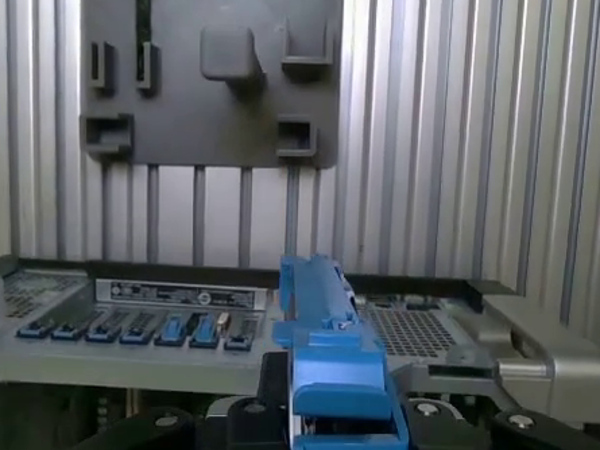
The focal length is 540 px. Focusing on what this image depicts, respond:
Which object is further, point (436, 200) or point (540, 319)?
point (436, 200)

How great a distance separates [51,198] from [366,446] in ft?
1.32

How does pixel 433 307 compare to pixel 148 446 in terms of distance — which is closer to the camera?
pixel 148 446

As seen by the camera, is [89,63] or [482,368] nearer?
[482,368]

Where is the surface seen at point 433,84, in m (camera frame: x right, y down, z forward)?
(0.110, -0.116, 0.440)

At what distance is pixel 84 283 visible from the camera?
1.362 feet

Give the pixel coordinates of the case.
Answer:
[119,322]

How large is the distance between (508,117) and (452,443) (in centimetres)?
39.1

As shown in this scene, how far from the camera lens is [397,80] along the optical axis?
439 millimetres

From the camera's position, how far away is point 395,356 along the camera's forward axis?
0.32 metres

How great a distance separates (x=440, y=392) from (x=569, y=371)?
0.07 metres

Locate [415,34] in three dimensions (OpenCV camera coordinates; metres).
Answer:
(0.095, -0.157, 0.436)

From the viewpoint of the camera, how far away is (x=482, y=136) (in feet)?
1.46

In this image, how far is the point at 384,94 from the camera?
439 mm

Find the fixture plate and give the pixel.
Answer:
[212,81]

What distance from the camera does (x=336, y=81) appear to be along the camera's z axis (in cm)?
42.9

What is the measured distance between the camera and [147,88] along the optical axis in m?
0.41

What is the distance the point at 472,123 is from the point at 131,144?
0.28 meters

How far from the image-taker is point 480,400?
321 mm
